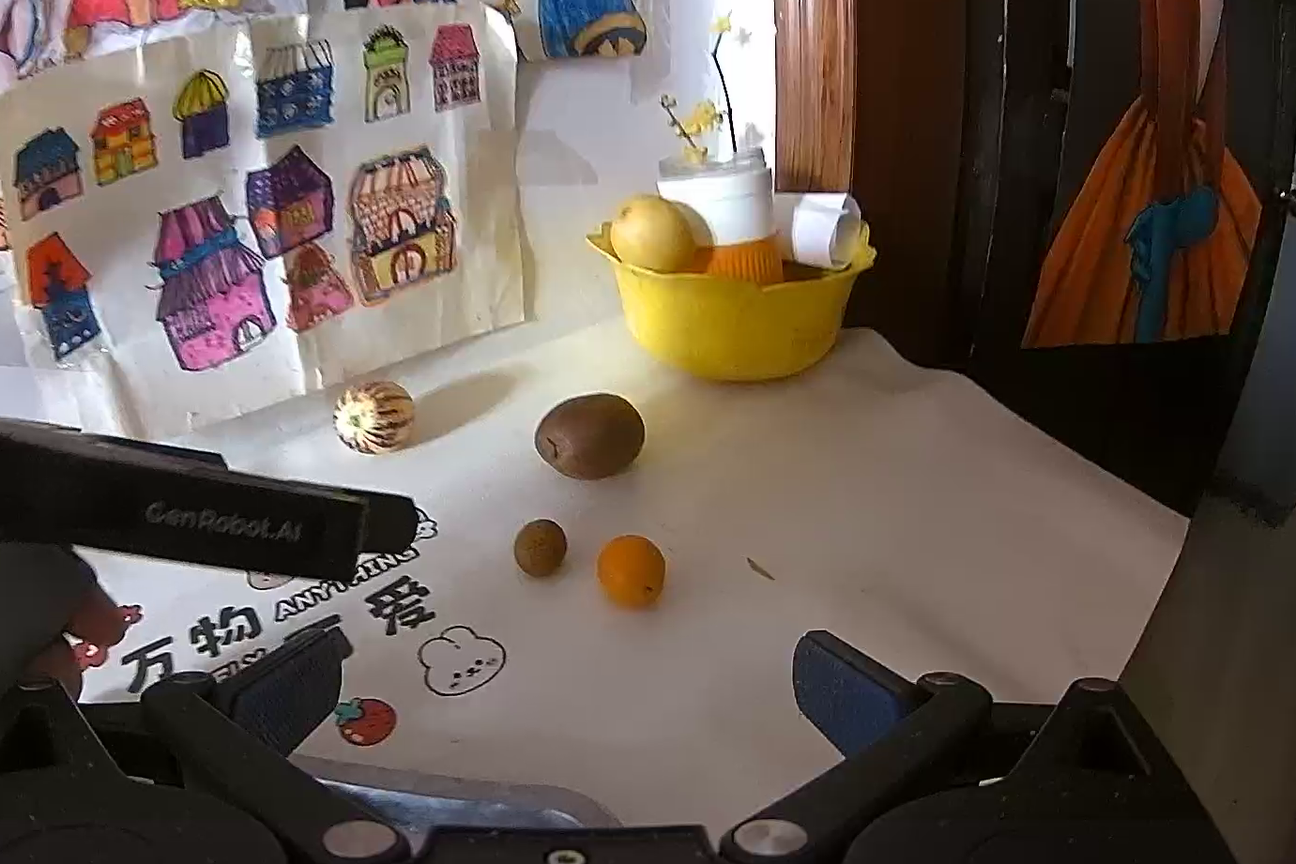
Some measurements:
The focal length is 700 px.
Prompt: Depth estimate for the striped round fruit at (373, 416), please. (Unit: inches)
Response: 17.2

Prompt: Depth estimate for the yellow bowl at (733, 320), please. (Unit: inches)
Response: 17.6

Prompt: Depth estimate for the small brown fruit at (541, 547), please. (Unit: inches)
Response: 14.0

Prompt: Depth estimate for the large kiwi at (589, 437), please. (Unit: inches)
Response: 15.9

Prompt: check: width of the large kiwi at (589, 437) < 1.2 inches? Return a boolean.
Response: False

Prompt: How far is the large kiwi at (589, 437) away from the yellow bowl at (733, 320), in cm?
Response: 13.3

